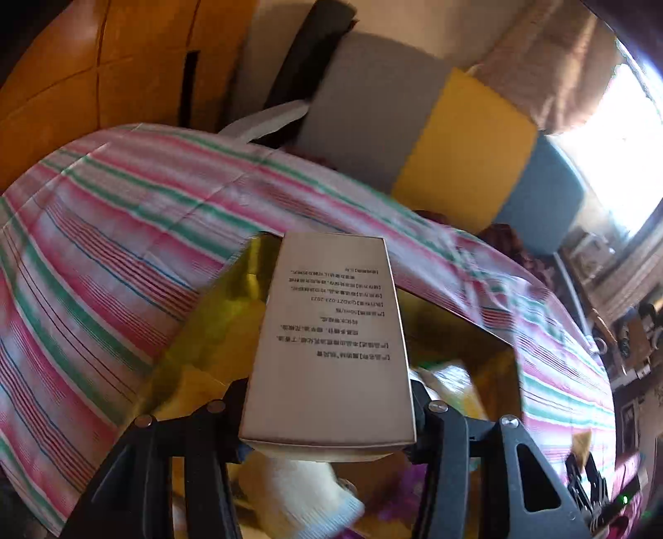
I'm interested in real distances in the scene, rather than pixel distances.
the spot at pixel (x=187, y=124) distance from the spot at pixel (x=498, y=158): 117 centimetres
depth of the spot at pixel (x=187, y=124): 75 centimetres
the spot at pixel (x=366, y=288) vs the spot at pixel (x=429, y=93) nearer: the spot at pixel (x=366, y=288)
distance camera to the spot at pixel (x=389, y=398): 7 centimetres
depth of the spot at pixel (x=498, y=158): 64 centimetres
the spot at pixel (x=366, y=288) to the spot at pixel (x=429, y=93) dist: 85 centimetres
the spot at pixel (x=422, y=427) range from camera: 7 centimetres
